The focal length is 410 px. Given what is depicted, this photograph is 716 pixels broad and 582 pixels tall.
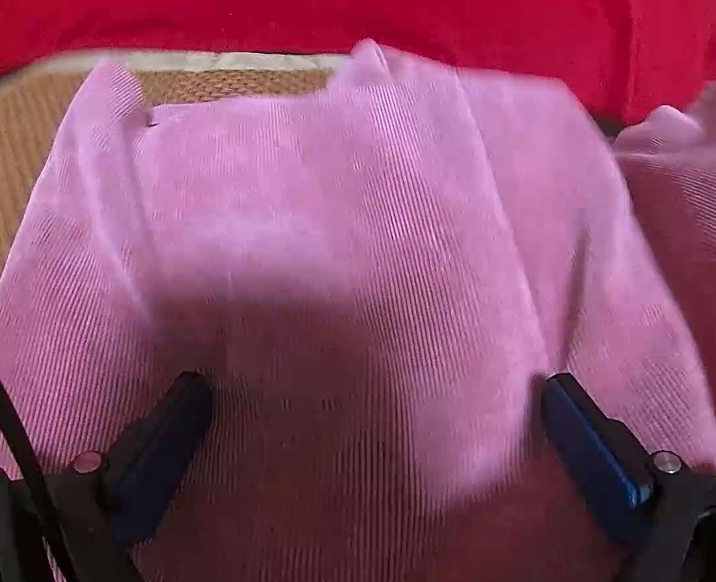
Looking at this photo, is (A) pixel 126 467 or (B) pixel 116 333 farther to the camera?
(B) pixel 116 333

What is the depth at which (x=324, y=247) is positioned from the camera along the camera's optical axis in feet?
0.464

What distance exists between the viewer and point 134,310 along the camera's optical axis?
0.123 meters

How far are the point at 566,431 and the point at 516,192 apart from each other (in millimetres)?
98

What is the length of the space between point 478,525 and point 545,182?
0.134 meters

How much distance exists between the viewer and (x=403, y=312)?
127 millimetres

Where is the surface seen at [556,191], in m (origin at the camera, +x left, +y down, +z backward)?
(-0.083, -0.041, -0.152)

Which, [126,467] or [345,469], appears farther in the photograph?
[345,469]

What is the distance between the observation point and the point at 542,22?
1.062 ft

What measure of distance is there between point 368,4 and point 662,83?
15.16 inches

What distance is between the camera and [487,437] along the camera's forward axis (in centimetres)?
10.8

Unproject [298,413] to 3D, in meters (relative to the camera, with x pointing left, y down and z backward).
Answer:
(0.018, 0.036, -0.115)

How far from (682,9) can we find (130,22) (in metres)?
0.663

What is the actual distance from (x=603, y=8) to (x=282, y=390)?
491 millimetres

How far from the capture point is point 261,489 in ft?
0.331

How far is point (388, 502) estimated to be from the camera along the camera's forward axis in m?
0.099

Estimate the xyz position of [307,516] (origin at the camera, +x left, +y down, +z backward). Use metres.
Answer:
(0.014, 0.061, -0.096)

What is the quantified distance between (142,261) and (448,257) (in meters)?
0.110

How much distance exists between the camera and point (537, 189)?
15.3cm

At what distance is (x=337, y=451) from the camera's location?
0.108 metres

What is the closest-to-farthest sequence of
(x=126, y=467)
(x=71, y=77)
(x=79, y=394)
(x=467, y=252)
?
1. (x=126, y=467)
2. (x=79, y=394)
3. (x=467, y=252)
4. (x=71, y=77)

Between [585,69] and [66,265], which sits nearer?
[66,265]

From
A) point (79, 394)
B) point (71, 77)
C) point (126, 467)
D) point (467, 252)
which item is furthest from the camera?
point (71, 77)
